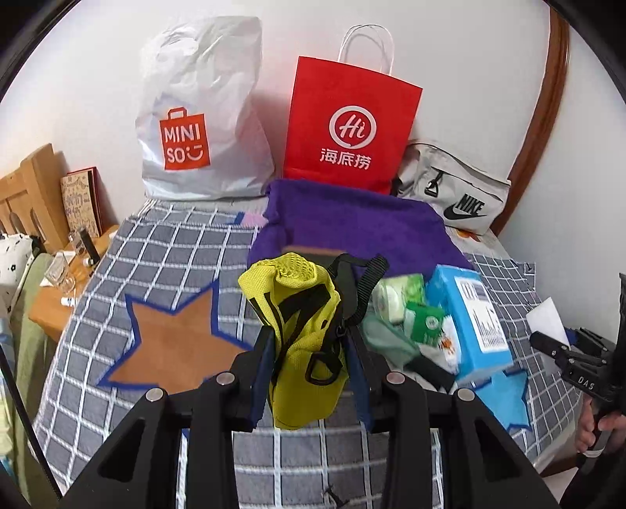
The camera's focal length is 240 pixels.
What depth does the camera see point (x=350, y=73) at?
The camera is 289 millimetres from point (x=350, y=73).
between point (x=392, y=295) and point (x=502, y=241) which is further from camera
Point (x=502, y=241) is more distant.
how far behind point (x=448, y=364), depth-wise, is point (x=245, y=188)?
Estimated 163 millimetres.
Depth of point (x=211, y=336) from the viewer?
The depth is 235 millimetres.
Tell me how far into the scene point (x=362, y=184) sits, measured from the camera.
About 448 millimetres.
